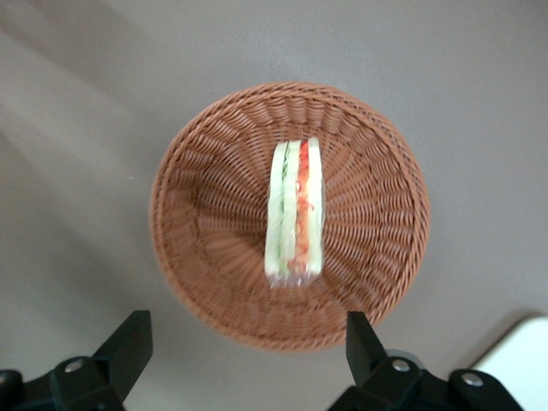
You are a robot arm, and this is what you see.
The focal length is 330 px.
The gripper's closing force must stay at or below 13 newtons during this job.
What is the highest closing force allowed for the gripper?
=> The highest closing force allowed is 13 newtons.
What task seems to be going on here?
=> The robot seems to be putting a wrapped sandwich-like item into a basket or taking it out.
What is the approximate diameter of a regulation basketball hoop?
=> About 46 cm (18 inches)
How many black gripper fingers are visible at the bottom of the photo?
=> Two fingers
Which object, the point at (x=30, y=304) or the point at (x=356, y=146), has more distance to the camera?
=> The point at (x=30, y=304)
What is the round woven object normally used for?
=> It is normally used for holding or serving things such as bread or fruit.
